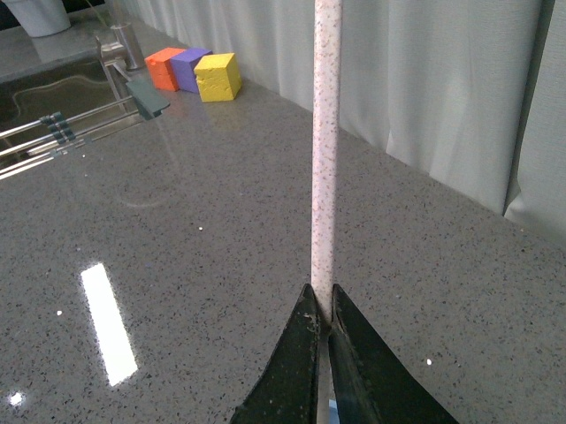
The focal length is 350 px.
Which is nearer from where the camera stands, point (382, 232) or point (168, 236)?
point (382, 232)

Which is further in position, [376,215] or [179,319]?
[376,215]

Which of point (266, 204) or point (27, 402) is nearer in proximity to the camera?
point (27, 402)

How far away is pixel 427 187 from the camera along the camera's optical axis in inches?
15.62

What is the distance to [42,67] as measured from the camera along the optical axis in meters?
0.89

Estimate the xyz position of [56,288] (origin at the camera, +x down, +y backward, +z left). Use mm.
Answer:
(73, -351, 229)

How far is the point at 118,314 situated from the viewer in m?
0.32

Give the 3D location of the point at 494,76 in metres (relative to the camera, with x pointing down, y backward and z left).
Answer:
(-0.112, -0.278, -0.168)

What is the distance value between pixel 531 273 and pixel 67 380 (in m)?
0.39

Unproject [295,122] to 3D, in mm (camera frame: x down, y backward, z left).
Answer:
(-145, -542, -19)

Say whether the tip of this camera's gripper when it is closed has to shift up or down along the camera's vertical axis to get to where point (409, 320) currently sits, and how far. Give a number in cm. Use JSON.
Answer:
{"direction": "down", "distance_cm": 6.0}

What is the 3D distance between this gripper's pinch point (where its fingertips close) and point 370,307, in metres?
0.21

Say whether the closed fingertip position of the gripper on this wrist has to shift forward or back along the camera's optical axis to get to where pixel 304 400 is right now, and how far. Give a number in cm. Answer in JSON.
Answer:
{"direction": "back", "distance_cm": 4.0}

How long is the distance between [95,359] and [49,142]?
559 millimetres

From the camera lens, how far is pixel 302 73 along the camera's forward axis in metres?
0.53

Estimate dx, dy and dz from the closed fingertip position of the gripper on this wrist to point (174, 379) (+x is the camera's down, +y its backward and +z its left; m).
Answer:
(0.101, -0.164, 0.090)

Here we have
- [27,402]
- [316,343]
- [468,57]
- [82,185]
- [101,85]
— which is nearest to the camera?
[316,343]

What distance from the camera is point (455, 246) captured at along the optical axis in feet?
1.08

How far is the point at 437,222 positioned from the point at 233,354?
0.767 ft

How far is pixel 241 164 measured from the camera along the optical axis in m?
0.47

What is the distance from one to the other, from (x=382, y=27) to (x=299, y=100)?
0.693 ft

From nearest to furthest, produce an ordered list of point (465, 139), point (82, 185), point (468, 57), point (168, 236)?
point (468, 57) → point (465, 139) → point (168, 236) → point (82, 185)

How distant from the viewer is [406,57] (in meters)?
0.36

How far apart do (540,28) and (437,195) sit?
0.584 feet

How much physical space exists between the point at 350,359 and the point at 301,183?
36.2 centimetres

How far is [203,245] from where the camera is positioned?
1.208ft

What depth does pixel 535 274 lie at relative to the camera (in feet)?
0.96
